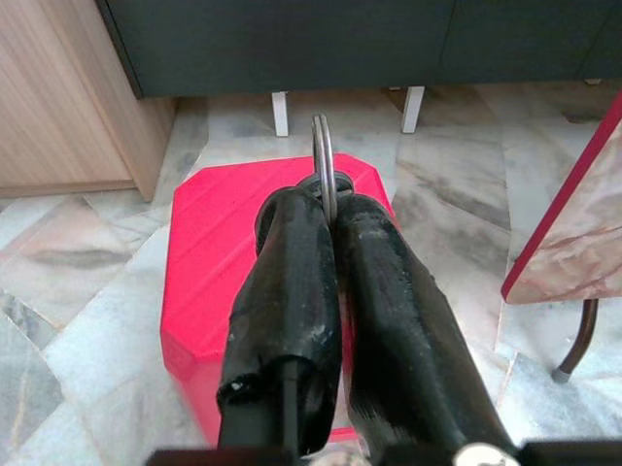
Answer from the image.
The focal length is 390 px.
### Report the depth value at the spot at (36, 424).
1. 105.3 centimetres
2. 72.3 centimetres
2

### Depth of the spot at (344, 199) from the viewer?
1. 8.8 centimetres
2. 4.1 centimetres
1

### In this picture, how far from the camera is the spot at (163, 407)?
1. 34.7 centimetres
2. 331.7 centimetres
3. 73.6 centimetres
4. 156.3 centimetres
3

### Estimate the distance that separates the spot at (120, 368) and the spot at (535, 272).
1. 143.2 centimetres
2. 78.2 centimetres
2

